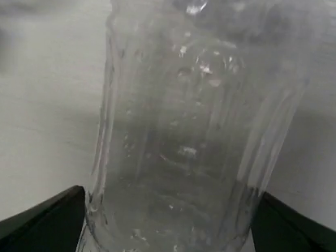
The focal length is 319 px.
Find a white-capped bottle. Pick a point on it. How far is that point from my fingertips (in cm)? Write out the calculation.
Where the fingertips would meet: pixel (166, 195), depth ≈ 14.9 cm
White-capped bottle: pixel (188, 163), depth ≈ 14.5 cm
Forward = object depth - fingertip depth = 14.5 - 14.9 = -0.4 cm
Right of the fingertips ≈ 1.0 cm
Down from the fingertips ≈ -1.5 cm
Straight-line distance = sqrt(forward^2 + right^2 + down^2) = sqrt((-0.4)^2 + 1.0^2 + (-1.5)^2) = 1.8 cm
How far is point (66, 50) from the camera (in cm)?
13.8
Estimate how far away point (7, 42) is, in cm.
14.1
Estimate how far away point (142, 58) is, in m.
0.133
